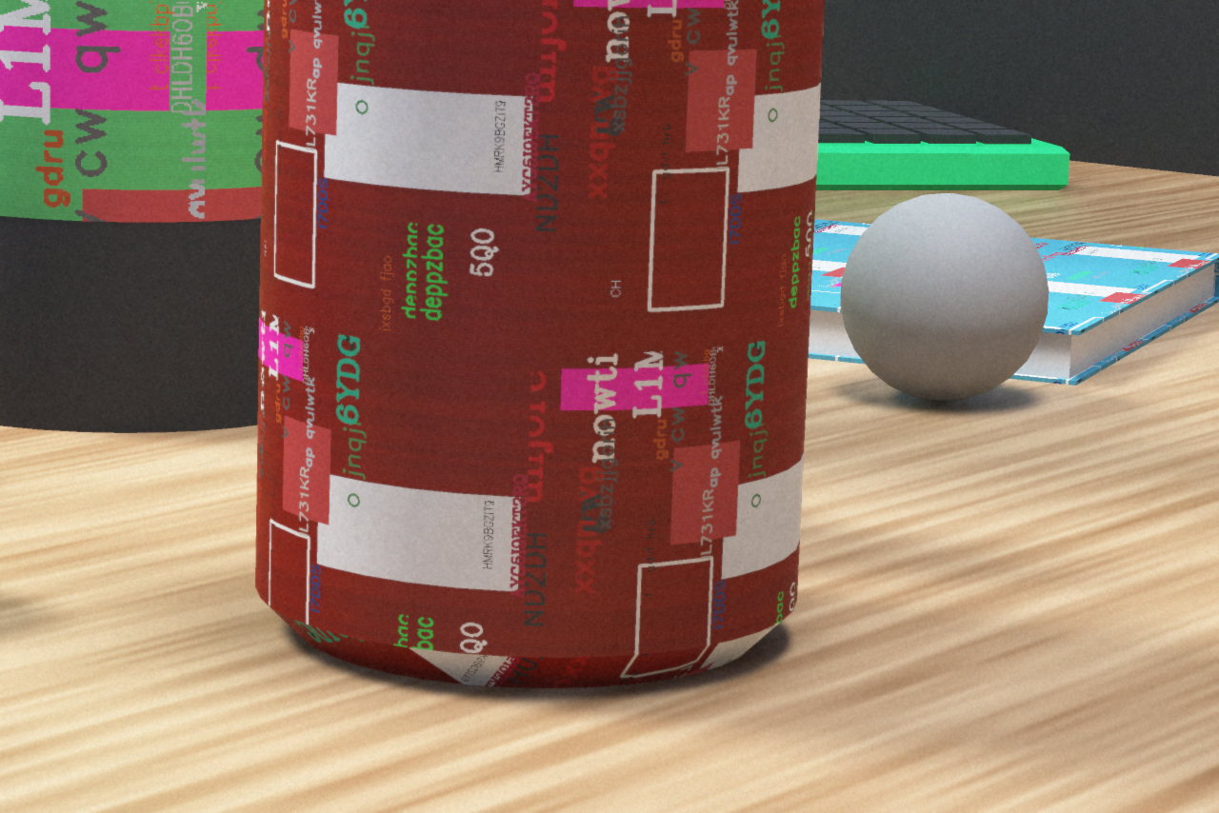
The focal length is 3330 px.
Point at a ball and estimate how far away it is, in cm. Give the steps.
Location: (944, 297)
Opposite edges: (841, 297), (1048, 297)
Size in pixels = 1048 - 841 = 207 px
Real size ≈ 4.2 cm
Depth = focal length × real size / size in pixels = 3330 × 4.2 / 207 = 67.6 cm
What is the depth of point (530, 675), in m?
0.457
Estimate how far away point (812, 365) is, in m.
0.728
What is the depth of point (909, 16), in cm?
119.3
